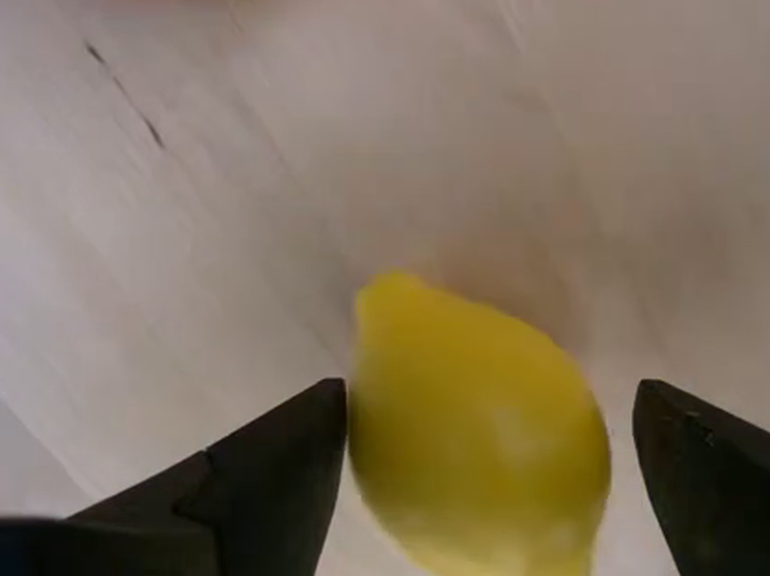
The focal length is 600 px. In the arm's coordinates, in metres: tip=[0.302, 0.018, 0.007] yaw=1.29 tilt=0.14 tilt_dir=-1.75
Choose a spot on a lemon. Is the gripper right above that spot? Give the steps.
Lemon: pixel (478, 431)
Going straight down, the gripper lands at: (495, 405)
Error right in the image ≈ -0.001 m
Error up in the image ≈ 0.008 m, ignoring height (the point only appears below the landing spot because of the viewpoint)
Image right, in the arm's axes = (cos(yaw), sin(yaw)) = (cos(1.29), sin(1.29)) = (0.277, 0.961)
Image up, in the arm's axes = (-sin(yaw), cos(yaw)) = (-0.961, 0.277)
Move = error right * image right + error up * image up = -0.001 * (0.277, 0.961) + 0.008 * (-0.961, 0.277) = (-0.008, 0.001) m
New position = tip + move = (0.302, 0.018) + (-0.008, 0.001) = (0.294, 0.019) m
Distance to move = sqrt((-0.008)^2 + 0.001^2) = 0.008 m
Lined up (within 0.02 m)? 0.008 < 0.02, so yes
